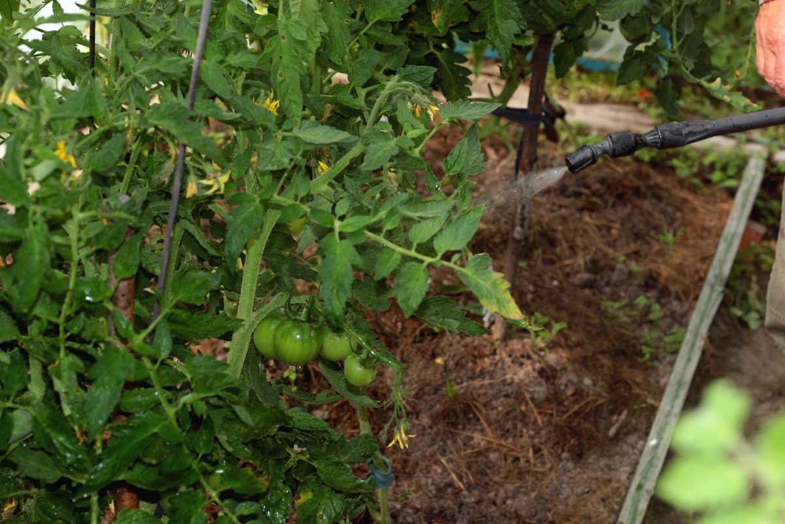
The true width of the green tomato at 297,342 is 0.05 m.
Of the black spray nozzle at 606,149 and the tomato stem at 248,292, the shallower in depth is the tomato stem.
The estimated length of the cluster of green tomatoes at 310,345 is 0.14 m.
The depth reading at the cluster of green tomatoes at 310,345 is 1.34 m.
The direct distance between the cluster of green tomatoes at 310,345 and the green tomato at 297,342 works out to 0.02 m.
